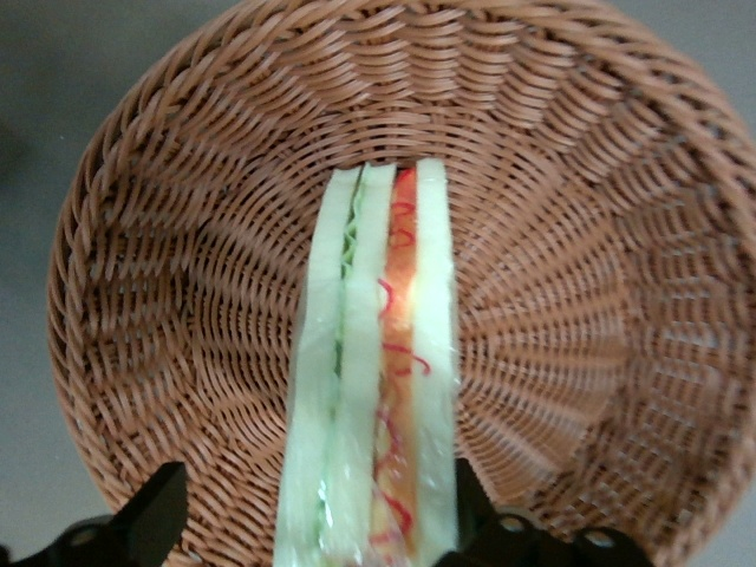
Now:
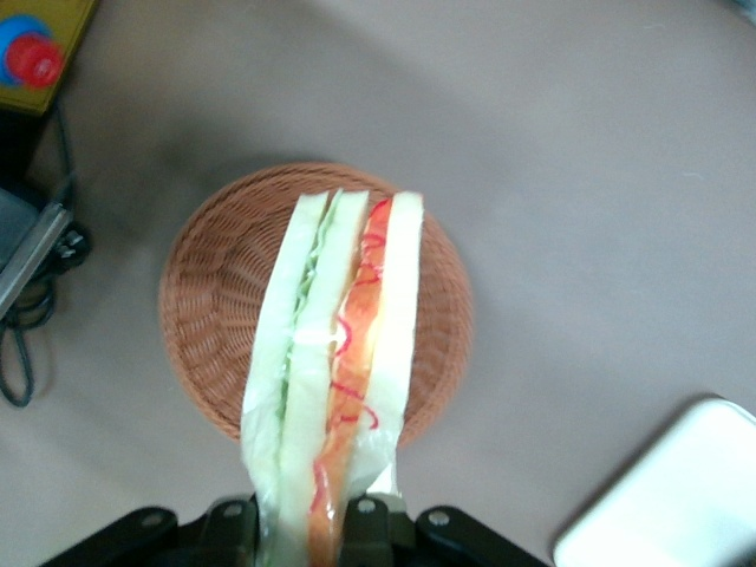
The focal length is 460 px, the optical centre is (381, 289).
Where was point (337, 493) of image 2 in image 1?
moved
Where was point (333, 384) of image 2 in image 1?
moved
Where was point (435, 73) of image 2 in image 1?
out of view
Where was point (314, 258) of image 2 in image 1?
moved
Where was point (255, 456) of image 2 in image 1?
moved
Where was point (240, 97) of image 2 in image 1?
out of view
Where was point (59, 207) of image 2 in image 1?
out of view
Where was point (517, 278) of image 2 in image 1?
out of view
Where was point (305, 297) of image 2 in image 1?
moved
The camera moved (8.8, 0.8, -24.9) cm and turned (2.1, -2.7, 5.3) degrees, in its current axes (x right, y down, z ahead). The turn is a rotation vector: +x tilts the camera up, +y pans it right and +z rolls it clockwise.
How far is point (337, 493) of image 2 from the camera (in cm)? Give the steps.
Same point in image 1: it moved, so can't triangulate
Depth by eye ≈ 11.5 cm
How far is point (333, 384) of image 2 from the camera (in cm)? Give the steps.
Same point in image 1: it moved, so can't triangulate
Depth by eye ≈ 12.8 cm
